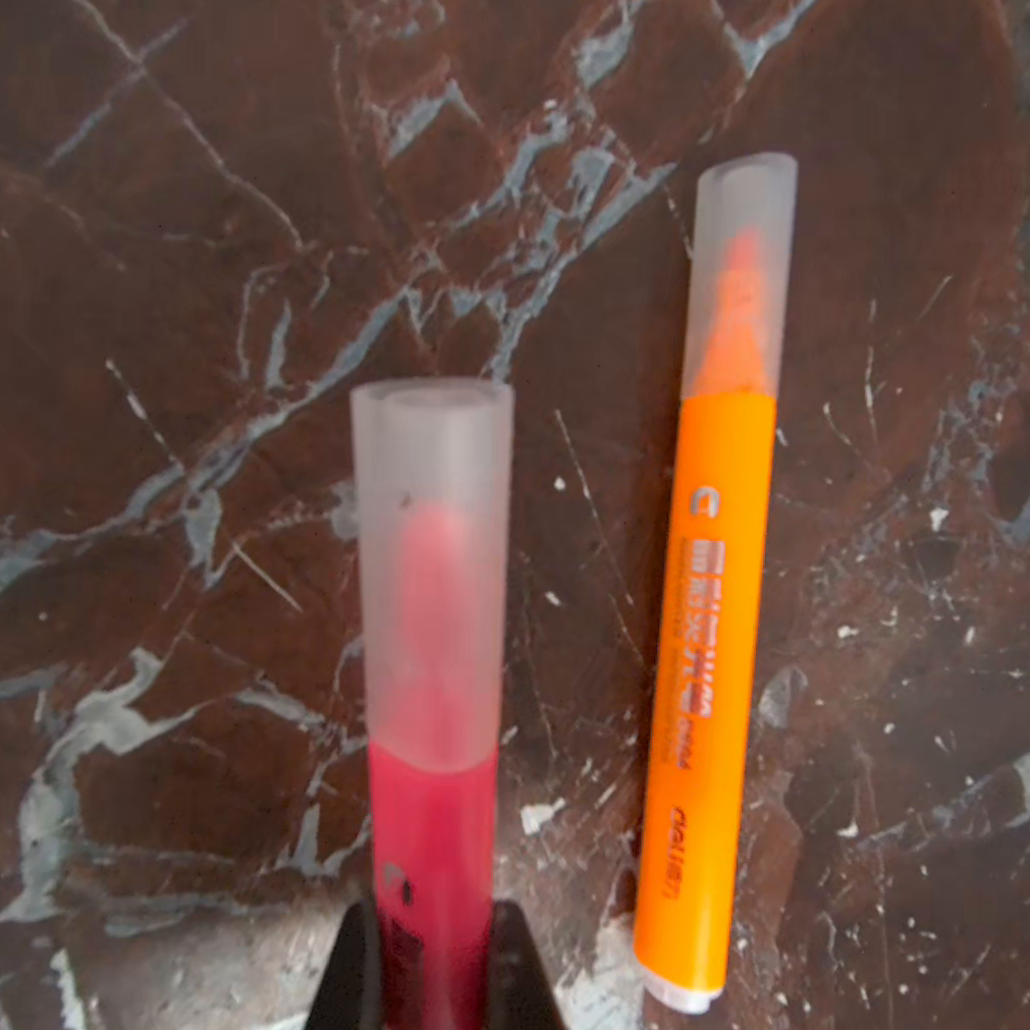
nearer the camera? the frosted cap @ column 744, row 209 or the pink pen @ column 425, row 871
pink pen

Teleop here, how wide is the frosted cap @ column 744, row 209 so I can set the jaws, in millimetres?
15

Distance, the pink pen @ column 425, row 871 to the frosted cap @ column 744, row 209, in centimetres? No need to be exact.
11

